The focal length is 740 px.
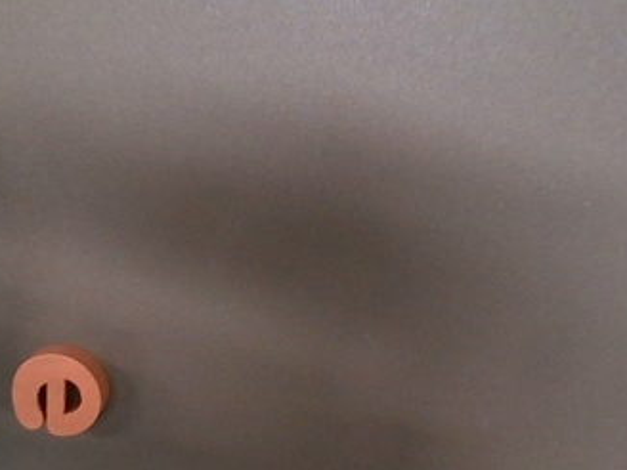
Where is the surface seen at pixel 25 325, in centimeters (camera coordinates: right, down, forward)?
(-8.0, 2.5, 19.8)

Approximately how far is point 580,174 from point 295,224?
7.1cm

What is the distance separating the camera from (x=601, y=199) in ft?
0.624

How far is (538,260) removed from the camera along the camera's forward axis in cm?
19.4

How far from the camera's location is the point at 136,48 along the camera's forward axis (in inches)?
7.17

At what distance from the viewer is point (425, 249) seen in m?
0.193

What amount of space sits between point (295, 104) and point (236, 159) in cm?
2.0

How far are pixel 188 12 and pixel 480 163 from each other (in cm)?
8.0

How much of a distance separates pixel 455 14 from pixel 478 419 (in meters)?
0.105

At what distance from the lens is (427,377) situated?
20.1 cm

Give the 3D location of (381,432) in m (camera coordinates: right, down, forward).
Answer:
(0.019, 0.055, 0.205)

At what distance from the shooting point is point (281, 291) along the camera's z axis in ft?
0.643

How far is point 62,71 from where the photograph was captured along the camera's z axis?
0.183 meters

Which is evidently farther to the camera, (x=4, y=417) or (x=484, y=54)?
(x=4, y=417)

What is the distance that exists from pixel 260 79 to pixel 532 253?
8.1 centimetres

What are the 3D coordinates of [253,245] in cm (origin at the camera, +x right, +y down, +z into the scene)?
(-1.6, 0.3, 19.3)

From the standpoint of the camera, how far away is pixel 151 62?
183 mm

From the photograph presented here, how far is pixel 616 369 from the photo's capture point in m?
0.201

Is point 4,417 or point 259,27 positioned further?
point 4,417

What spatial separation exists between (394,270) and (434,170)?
1.07 inches
